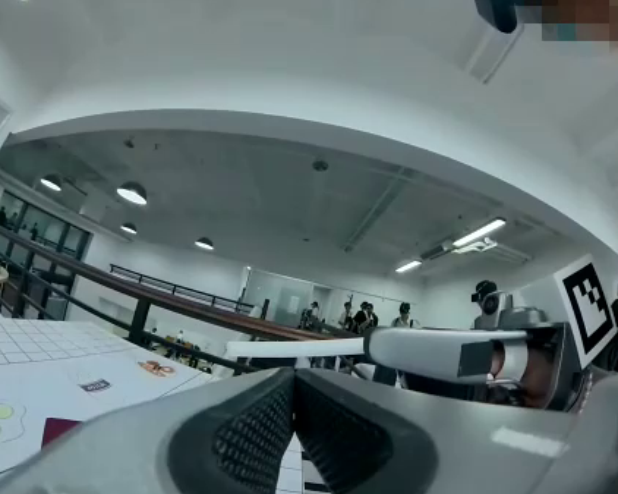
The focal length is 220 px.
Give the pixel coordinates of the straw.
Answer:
[287,351]

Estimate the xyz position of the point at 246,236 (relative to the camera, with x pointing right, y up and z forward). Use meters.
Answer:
(-1.602, 0.277, 5.567)

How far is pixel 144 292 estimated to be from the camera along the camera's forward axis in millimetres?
904

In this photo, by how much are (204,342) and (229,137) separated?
479.0 cm

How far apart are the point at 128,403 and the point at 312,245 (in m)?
5.384

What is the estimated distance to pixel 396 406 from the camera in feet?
0.201

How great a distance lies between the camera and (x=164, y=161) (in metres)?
3.617

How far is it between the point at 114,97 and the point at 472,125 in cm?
287.3

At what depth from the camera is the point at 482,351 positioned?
0.350ft

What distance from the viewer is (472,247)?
3.527 meters

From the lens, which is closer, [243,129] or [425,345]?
[425,345]

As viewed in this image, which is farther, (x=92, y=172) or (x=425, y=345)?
(x=92, y=172)

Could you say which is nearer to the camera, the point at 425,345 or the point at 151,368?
the point at 425,345

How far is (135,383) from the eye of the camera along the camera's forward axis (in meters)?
0.429

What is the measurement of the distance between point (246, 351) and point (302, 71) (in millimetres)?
1853

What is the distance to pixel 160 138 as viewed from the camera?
3058 mm

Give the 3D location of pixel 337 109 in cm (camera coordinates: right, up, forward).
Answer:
(18.9, 86.6, 128.5)

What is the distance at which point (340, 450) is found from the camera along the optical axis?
64 mm
